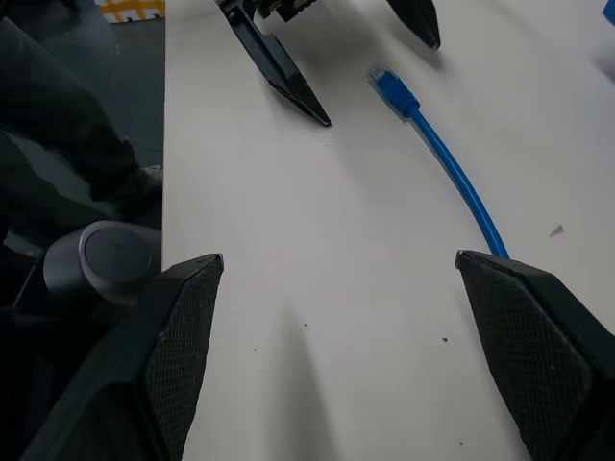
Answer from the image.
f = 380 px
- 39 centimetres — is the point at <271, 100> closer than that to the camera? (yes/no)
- yes
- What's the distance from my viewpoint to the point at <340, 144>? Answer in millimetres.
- about 200 millimetres
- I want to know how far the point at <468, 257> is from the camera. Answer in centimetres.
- about 9.6 centimetres
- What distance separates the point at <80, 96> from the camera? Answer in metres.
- about 0.826 metres
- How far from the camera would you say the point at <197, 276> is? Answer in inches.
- about 3.3 inches
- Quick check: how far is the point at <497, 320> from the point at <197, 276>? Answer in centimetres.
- about 6.6 centimetres
